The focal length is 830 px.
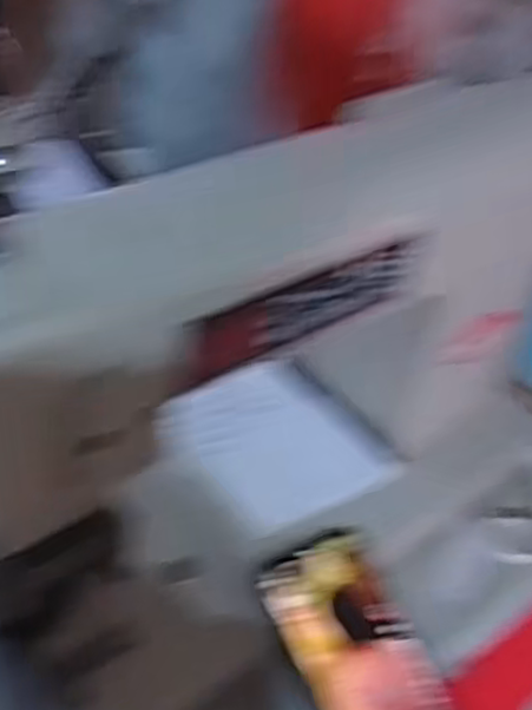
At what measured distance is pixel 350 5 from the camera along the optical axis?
1145mm

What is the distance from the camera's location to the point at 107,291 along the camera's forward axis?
13.62 inches

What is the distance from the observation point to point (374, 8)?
1.13m

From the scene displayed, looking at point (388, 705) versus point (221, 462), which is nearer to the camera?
point (388, 705)

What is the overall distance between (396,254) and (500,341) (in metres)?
0.22

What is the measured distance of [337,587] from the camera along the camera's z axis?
0.52 m

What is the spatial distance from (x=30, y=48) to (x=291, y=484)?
4.998ft

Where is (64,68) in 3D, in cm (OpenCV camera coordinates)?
(-42.9, -59.8, 180.8)

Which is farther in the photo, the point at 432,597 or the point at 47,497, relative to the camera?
the point at 432,597

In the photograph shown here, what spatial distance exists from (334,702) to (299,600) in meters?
0.06

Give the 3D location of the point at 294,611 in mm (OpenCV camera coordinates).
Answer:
(18, 160, 502)

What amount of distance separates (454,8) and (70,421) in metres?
0.93

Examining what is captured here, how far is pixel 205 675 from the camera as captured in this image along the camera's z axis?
47.8 cm

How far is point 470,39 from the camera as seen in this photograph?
1.12m

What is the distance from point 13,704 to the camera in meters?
0.45

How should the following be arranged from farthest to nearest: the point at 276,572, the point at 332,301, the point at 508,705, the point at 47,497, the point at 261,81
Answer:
the point at 261,81, the point at 508,705, the point at 276,572, the point at 332,301, the point at 47,497

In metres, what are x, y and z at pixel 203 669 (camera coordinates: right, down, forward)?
(-0.037, 0.189, 0.479)

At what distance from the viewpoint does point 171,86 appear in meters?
1.55

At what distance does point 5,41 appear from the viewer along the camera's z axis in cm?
181.1

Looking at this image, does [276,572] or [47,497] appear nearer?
[47,497]

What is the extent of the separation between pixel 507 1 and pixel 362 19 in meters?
0.18

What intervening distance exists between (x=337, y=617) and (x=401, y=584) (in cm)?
13.5

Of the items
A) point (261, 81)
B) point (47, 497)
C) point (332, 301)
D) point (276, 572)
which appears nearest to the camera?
point (47, 497)
